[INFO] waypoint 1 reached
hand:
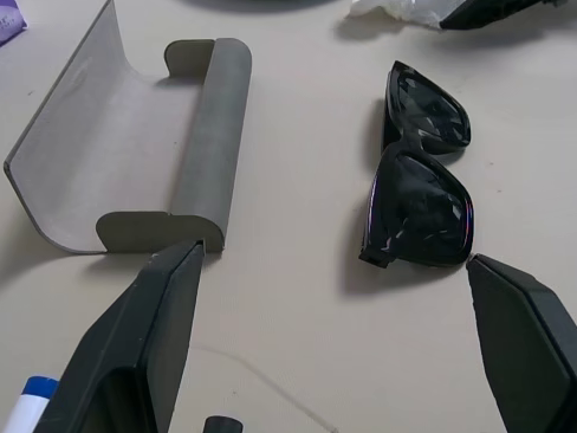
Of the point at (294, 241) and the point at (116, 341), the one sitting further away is the point at (294, 241).
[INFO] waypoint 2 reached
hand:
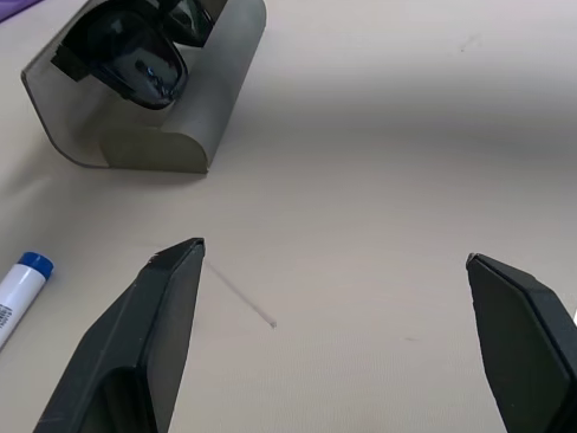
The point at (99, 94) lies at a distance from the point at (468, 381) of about 26 cm.
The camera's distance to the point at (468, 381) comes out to 17 cm.
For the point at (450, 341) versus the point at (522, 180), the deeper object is the point at (522, 180).
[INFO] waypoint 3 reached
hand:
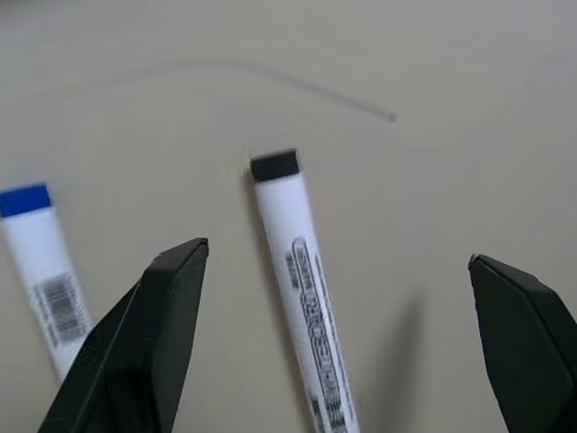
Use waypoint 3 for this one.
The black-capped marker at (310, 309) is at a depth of 15 cm.
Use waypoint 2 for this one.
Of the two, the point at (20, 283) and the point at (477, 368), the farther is the point at (20, 283).
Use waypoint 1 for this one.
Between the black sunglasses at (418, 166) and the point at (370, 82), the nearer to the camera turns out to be the black sunglasses at (418, 166).
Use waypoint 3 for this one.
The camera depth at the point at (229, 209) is 15 cm.
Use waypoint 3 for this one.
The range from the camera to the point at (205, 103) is 15 cm.
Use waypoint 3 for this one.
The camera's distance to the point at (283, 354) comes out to 16 cm.
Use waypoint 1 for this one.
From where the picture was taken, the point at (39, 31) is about 39 cm away.
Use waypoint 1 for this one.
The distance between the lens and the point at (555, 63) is 33 cm.
